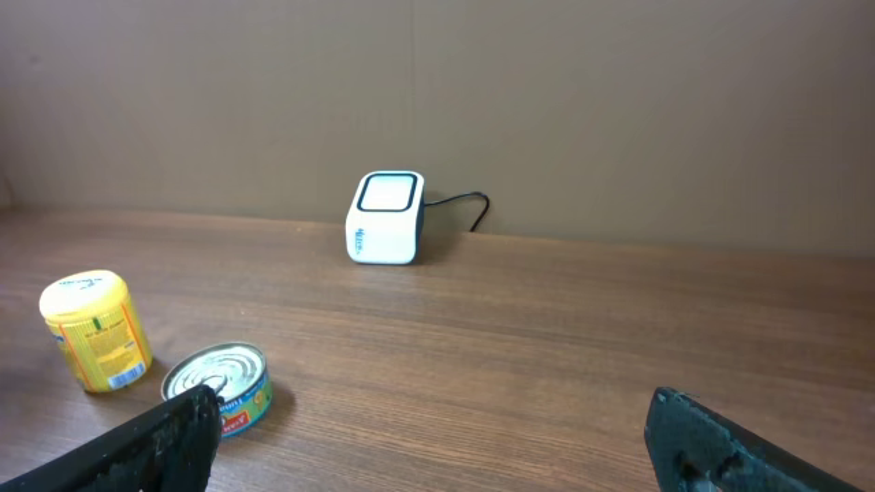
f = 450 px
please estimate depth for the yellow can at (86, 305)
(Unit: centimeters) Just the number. 33.6
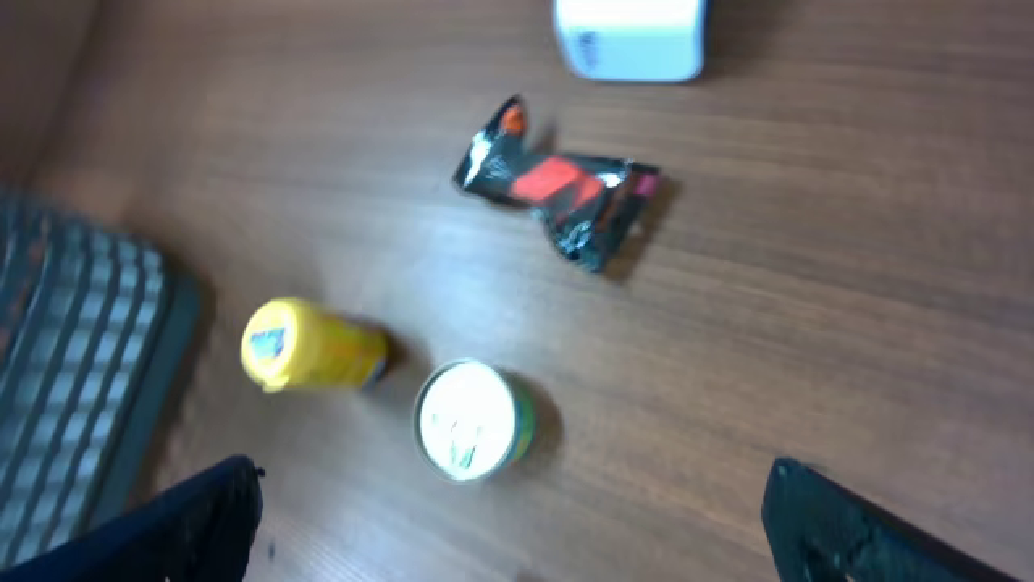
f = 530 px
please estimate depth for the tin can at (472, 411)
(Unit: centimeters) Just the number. 33.4
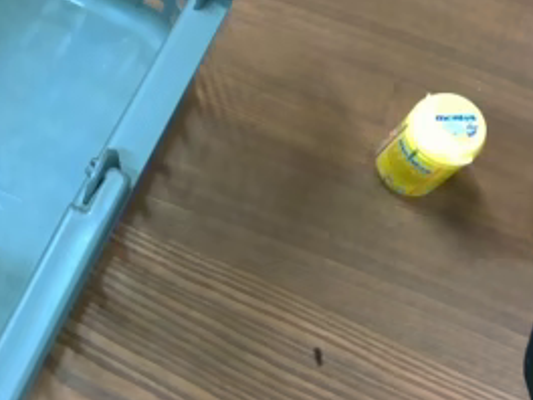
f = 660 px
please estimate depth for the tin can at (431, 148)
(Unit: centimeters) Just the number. 48.0
